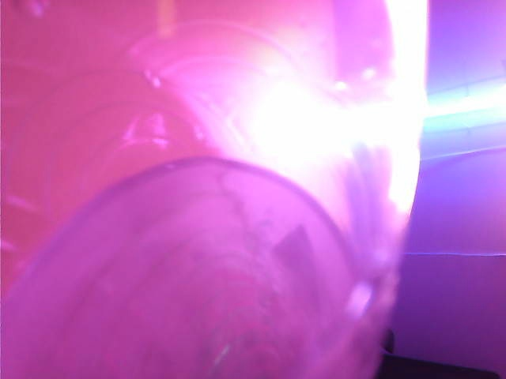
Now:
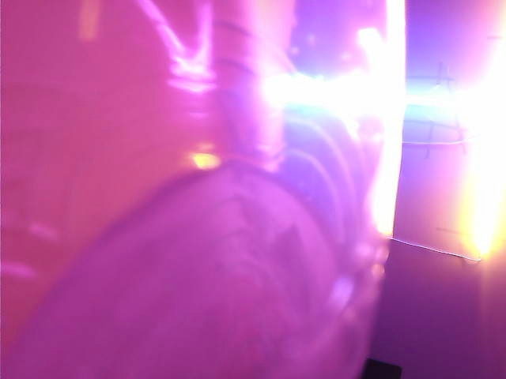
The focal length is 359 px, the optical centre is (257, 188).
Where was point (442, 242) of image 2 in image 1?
out of view
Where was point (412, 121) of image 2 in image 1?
[490, 125]
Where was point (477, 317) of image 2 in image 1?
out of view
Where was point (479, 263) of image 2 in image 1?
out of view
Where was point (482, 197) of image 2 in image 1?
out of view
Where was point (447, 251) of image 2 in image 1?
out of view
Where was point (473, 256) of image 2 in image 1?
out of view
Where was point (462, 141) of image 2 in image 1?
out of view
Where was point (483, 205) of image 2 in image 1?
out of view
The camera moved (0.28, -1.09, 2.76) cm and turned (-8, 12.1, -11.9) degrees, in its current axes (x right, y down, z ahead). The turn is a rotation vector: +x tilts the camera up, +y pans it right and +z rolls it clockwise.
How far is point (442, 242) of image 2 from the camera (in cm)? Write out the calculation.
In image 1: out of view, so can't triangulate
Depth by eye ≈ 156.4 cm
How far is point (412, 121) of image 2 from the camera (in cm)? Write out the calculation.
In image 1: (490, 125)
Lens distortion: small
Corrected for the turn = (490, 125) rotated by (8, -12.1, 11.9) degrees = (410, 120)
Shift in x = 410 − 412 = -2 px, too small to triangulate
Depth by eye ≈ 157.3 cm
